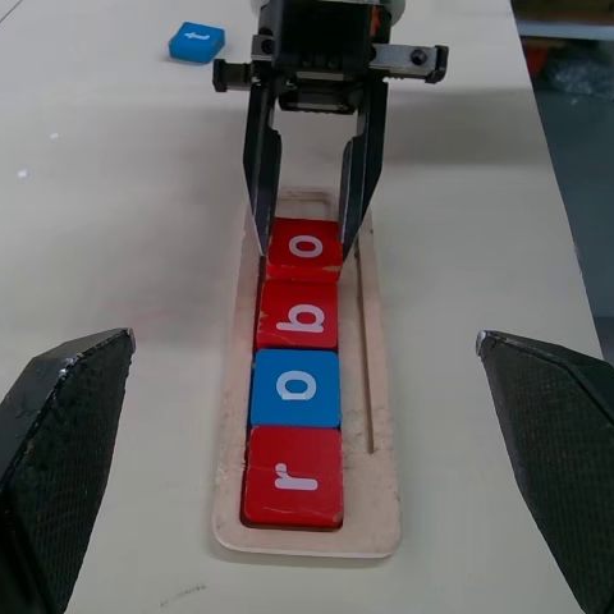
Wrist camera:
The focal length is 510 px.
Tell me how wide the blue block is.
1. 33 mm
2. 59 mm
1
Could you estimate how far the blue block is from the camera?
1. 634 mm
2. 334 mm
2
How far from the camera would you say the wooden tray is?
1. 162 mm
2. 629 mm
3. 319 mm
1
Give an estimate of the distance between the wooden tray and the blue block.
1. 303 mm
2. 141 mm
1
